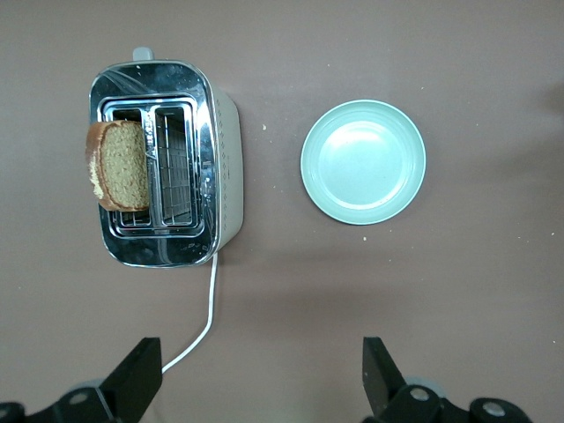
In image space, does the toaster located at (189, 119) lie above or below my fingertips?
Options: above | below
above
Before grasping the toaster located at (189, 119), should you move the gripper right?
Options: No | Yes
No
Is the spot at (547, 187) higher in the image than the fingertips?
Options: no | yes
yes
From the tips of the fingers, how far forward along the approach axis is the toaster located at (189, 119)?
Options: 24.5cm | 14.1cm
24.5cm
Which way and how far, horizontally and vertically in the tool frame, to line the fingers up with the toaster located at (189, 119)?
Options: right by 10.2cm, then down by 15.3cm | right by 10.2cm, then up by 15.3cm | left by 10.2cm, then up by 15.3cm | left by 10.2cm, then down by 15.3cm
left by 10.2cm, then up by 15.3cm
